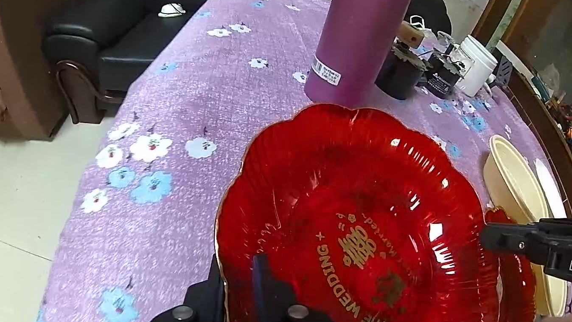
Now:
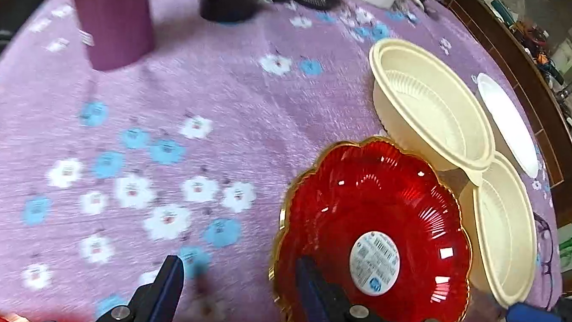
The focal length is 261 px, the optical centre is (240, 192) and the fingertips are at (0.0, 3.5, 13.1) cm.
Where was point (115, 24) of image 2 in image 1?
[358, 75]
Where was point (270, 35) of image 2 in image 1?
[427, 118]
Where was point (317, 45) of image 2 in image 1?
[452, 131]
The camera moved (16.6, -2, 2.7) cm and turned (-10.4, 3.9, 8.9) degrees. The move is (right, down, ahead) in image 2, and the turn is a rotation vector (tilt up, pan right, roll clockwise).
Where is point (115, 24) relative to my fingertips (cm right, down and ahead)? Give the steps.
Match in image 1: (358, 75)
Lens distortion: too large to triangulate
Estimated depth ≈ 14.9 cm
Right of the camera ≈ -9.4 cm
Down from the camera ≈ -12.6 cm
From the fingertips = (right, down, depth) − fingertips = (-9.4, -12.6, 14.9) − (0.0, 3.5, 13.1) = (-9.4, -16.1, 1.8) cm
Would the fingertips close on that exact spot? no
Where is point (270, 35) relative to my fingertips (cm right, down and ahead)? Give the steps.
Match in image 1: (427, 118)
Lens distortion: too large to triangulate
Estimated depth ≈ 22.0 cm
Right of the camera ≈ 2.9 cm
Down from the camera ≈ -15.3 cm
From the fingertips = (right, down, depth) − fingertips = (2.9, -15.3, 22.0) − (0.0, 3.5, 13.1) = (2.9, -18.8, 8.9) cm
Would the fingertips close on that exact spot? no
